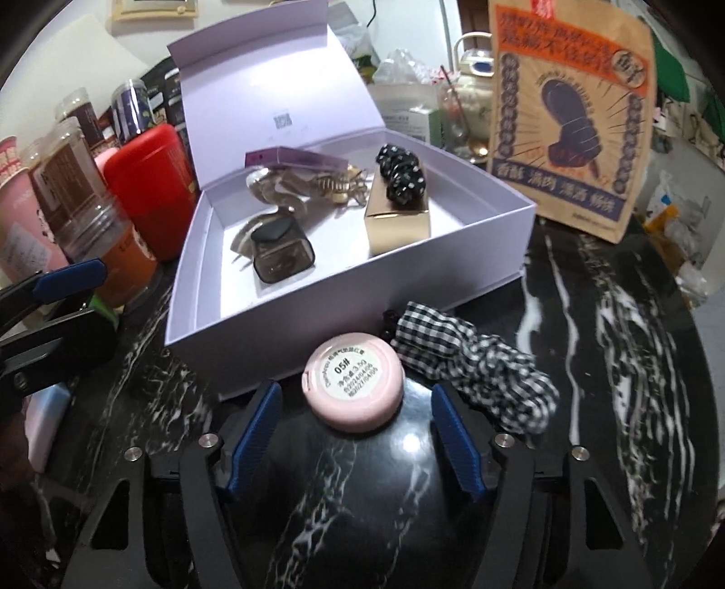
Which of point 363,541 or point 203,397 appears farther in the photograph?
point 203,397

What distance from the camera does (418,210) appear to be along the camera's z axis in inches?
6.78

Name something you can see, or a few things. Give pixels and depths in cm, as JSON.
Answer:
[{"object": "round pink compact", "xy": [354, 390], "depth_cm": 12.4}, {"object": "open lilac box", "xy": [212, 280], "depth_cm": 20.8}, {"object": "black-and-white gingham scrunchie", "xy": [476, 368], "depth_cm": 11.7}, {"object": "black heart", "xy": [282, 254], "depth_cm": 19.6}, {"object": "gold box", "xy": [396, 222], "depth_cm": 18.0}]

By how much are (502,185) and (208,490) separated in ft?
0.704

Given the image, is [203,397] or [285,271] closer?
[203,397]

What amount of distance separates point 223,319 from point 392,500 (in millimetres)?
114

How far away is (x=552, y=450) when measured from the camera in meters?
0.102

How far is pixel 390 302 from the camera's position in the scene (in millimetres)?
147

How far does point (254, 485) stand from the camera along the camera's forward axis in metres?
0.119

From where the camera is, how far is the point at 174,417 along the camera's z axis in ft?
0.492

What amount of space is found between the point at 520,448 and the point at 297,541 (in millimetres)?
109

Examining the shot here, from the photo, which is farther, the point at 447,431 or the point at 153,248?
the point at 153,248

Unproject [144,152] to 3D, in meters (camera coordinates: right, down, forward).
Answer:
(-0.216, -0.159, 0.189)

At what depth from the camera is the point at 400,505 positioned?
104mm

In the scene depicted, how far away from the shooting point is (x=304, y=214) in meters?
0.256

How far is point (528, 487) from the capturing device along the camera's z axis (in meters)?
0.051

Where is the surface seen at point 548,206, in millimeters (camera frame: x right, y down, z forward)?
(179, -96, 203)

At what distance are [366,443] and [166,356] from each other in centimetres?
17.2
